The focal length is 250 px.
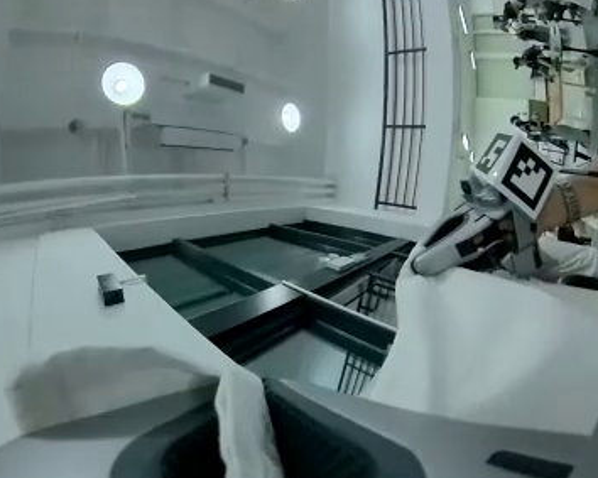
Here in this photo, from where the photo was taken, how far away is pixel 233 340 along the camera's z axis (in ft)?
4.128

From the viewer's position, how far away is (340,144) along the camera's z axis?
18.555ft

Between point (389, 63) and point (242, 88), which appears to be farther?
point (389, 63)

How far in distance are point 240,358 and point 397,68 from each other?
19.074 ft

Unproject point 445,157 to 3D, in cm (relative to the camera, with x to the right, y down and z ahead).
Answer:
(269.4, -148.6, 440.9)

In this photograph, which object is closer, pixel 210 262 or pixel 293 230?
pixel 210 262

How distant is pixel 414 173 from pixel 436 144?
0.698m

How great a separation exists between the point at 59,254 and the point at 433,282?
2.040m

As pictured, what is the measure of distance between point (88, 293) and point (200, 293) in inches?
43.95

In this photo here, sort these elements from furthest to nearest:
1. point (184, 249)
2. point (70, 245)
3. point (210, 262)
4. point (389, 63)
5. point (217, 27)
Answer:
point (389, 63) > point (217, 27) > point (184, 249) > point (210, 262) > point (70, 245)

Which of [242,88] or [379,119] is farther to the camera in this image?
[379,119]

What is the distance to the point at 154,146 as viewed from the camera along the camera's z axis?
137.98 inches

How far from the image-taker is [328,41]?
17.284 feet

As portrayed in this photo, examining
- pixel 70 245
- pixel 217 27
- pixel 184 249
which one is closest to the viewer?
pixel 70 245

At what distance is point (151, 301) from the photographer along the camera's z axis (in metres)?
0.917

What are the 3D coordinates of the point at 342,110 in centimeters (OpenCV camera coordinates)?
(101.1, -286.2, 547.3)

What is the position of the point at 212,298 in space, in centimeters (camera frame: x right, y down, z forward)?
(-68.3, 46.9, 190.6)

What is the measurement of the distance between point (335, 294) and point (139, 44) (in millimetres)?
4451

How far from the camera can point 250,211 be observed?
395.0 centimetres

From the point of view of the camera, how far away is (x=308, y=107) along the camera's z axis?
5513 mm

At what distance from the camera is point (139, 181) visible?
105.32 inches

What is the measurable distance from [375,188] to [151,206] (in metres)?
4.333

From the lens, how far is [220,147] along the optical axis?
4.304 meters
